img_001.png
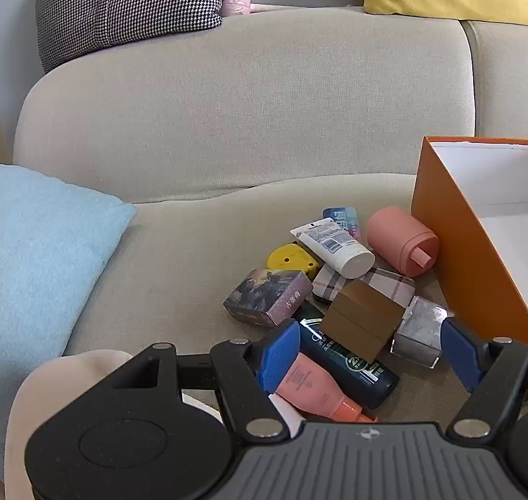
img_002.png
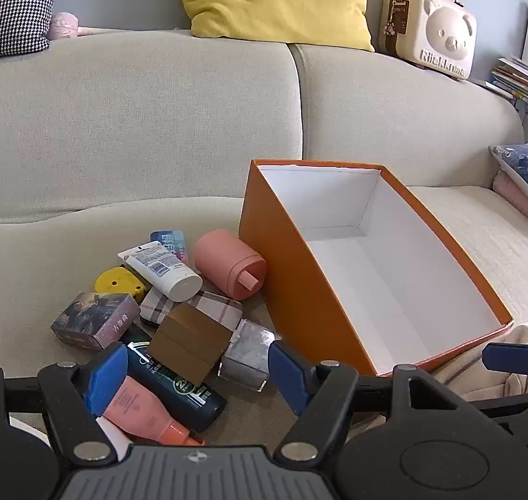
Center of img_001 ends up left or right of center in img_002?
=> left
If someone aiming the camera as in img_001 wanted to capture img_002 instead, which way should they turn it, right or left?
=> right
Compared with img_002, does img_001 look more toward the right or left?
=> left
